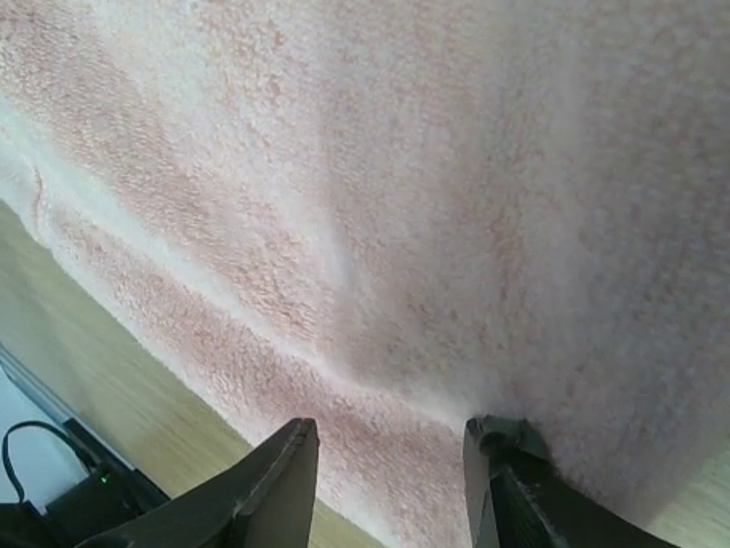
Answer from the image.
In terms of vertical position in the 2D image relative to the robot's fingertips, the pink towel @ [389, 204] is further up.
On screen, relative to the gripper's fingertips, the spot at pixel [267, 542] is lower.
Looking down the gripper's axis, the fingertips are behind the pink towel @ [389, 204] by 1 inch.
